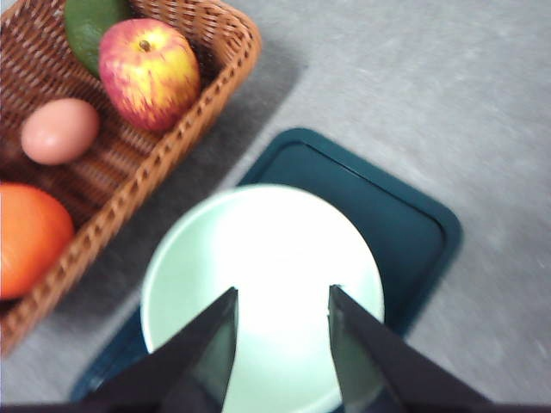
Query: If the egg at column 58, row 132 were picked up and set down at the dark tray at column 411, row 234, which way would it have moved across the image: left or right?
Result: right
Query: In comparison with the green bowl at column 272, row 241, is the wicker basket at column 104, row 185 positioned left or right in the photo?
Result: left
Query: In the image, going from the egg at column 58, row 132 to the dark tray at column 411, row 234, is the direction up or down?
Result: down
Query: For grasp planning: is the width of the egg at column 58, row 132 more than 10 centimetres?
Result: Nope
Query: Considering only the image's vertical axis, to reach the egg at column 58, row 132, which way does the green bowl at column 272, row 241 need to move?
Result: up
